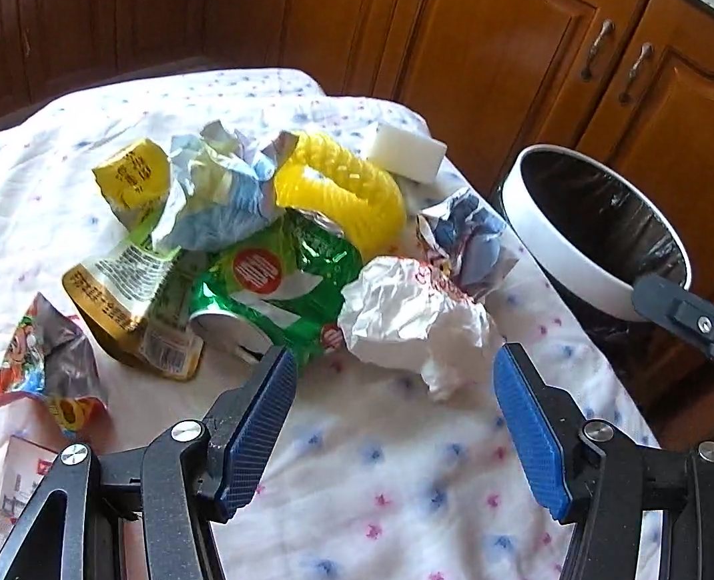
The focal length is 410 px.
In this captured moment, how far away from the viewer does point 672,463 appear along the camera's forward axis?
6.3 centimetres

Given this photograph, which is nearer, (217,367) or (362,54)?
(217,367)

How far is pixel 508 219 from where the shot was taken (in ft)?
0.999

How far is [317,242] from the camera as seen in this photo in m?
0.208

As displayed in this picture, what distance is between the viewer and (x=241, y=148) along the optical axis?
0.170 meters

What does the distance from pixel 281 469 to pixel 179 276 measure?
0.101 m

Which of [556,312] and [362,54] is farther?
[362,54]

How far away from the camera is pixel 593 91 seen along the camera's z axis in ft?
1.642

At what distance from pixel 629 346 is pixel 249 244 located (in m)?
0.273

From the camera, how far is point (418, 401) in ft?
0.657

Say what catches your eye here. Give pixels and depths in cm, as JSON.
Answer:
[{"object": "crumpled white paper ball", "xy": [411, 319], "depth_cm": 15.6}, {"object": "floral cloth", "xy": [384, 529], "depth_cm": 15.6}]

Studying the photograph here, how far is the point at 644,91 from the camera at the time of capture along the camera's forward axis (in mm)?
443

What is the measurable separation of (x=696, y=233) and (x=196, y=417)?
0.691m

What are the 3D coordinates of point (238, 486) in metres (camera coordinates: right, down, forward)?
(-0.025, 0.040, 0.075)

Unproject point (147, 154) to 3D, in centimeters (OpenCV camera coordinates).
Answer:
(-12.7, -7.7, 21.5)

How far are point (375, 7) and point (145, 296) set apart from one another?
31.71 inches

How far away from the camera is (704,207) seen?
453mm

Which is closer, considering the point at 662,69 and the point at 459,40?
the point at 662,69
